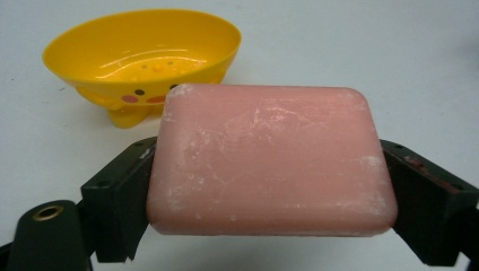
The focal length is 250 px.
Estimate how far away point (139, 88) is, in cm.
14.8
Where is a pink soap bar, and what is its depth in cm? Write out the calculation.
Position in the image: (270, 168)
Opposite edges: (155, 159), (385, 161)
Apparent size = sqrt((385 - 155)^2 + (161 - 159)^2) = 230 px
Physical size: about 7.1 cm
Distance from the camera = focal length * physical size / apparent size = 250 * 7.1 / 230 = 7.7 cm
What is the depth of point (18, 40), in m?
0.238
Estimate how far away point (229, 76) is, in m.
0.232
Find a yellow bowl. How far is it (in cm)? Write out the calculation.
Position in the image: (133, 53)
Opposite edges: (78, 90), (219, 17)
Apparent size = sqrt((219 - 78)^2 + (90 - 17)^2) = 159 px
Physical size: about 11.1 cm
Distance from the camera = focal length * physical size / apparent size = 250 * 11.1 / 159 = 17.5 cm
